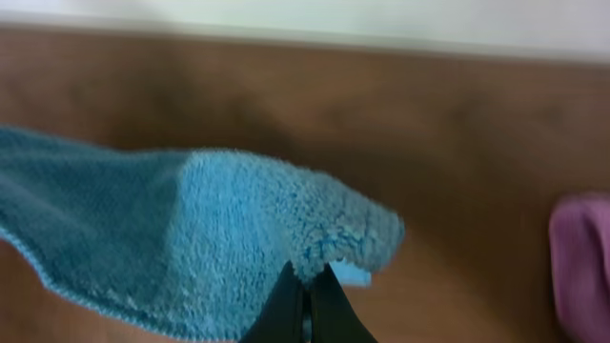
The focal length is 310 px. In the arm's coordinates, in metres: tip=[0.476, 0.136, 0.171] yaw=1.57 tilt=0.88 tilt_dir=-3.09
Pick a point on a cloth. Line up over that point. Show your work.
Cloth: pixel (579, 232)
Where the gripper would land: (315, 306)
Error right in the picture: about 0.223 m
Error up in the picture: about 0.056 m
Picture right, in the arm's axes = (cos(yaw), sin(yaw)) = (cos(1.57), sin(1.57)) = (0.001, 1.000)
Picture up, in the arm's axes = (-sin(yaw), cos(yaw)) = (-1.000, 0.001)
Move = error right * picture right + error up * picture up = 0.223 * (0.001, 1.000) + 0.056 * (-1.000, 0.001) = (-0.056, 0.223) m
Target = tip + move = (0.476, 0.136) + (-0.056, 0.223) = (0.420, 0.359) m
Distance to move = sqrt((-0.056)^2 + 0.223^2) = 0.230 m
Lined up before moving (within 0.02 m)? 0.230 >= 0.02, so no
